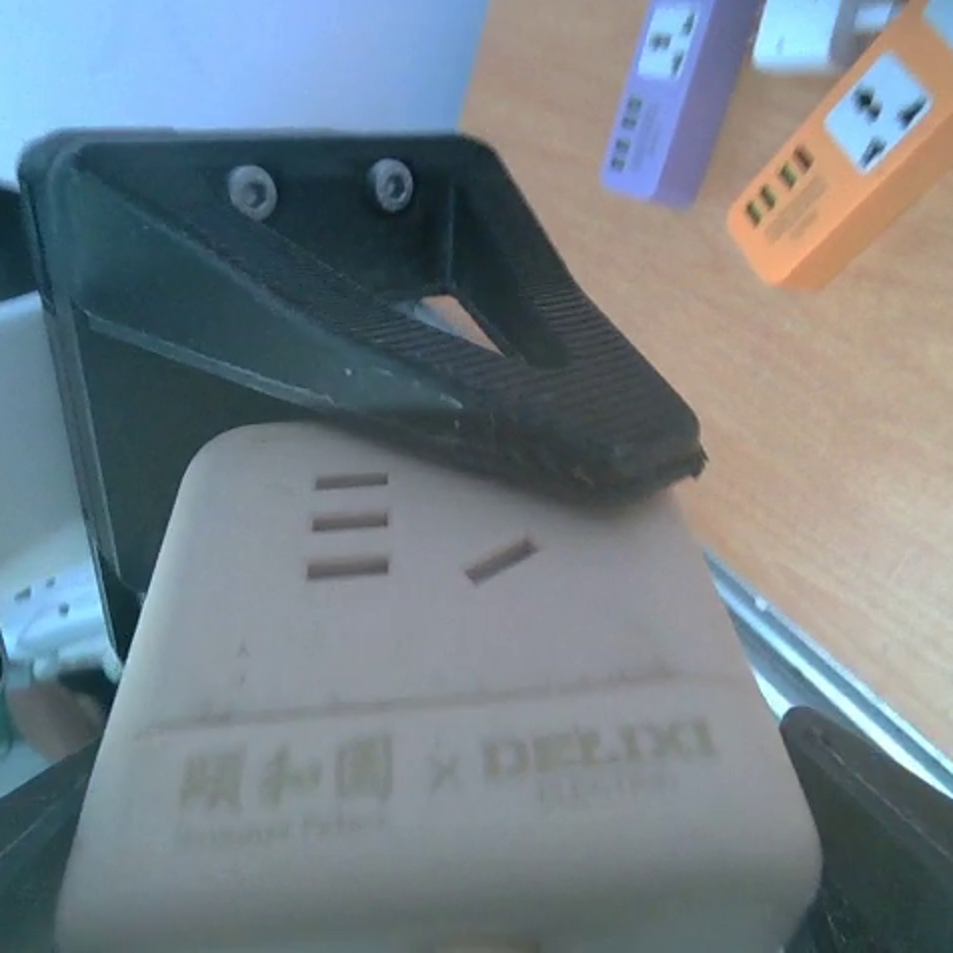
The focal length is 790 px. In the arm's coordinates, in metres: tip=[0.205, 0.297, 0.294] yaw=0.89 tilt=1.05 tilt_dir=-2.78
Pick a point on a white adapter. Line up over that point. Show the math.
White adapter: at (813, 33)
Going straight down, the gripper lands: right of the image
Offset right in the image ≈ -0.125 m
Offset up in the image ≈ 0.224 m
Image right, in the arm's axes = (cos(yaw), sin(yaw)) = (cos(0.89), sin(0.89)) = (0.629, 0.777)
Image up, in the arm's axes = (-sin(yaw), cos(yaw)) = (-0.777, 0.629)
Move = offset right * image right + offset up * image up = -0.125 * (0.629, 0.777) + 0.224 * (-0.777, 0.629) = (-0.253, 0.044) m
Goal = tip + move = (0.205, 0.297) + (-0.253, 0.044) = (-0.048, 0.341) m
Length of the move = sqrt((-0.253)^2 + 0.044^2) = 0.257 m
Lined up before moving (within 0.02 m)? 0.257 >= 0.02, so no
